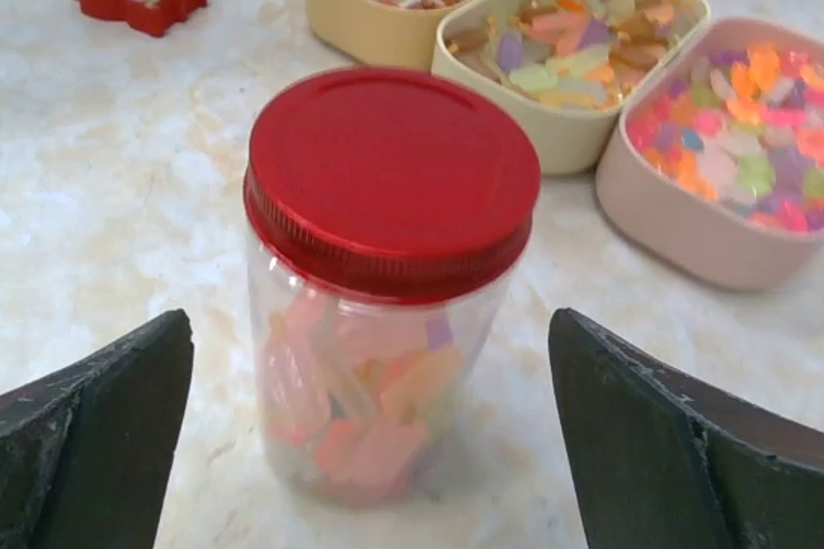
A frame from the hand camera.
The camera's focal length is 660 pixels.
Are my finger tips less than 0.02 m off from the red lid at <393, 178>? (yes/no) no
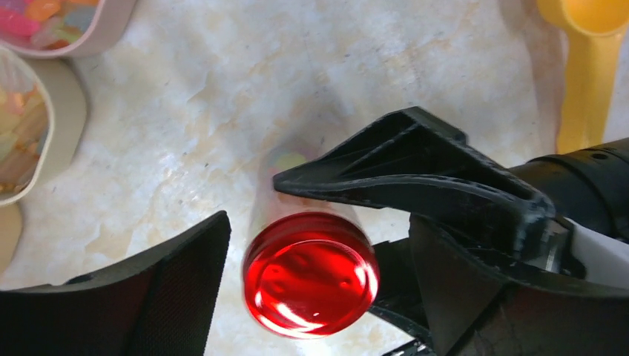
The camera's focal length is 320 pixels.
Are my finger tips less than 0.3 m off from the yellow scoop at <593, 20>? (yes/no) yes
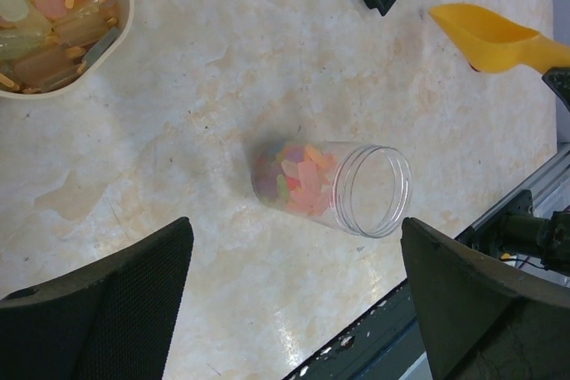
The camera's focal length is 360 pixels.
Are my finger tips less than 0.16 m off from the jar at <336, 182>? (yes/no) yes
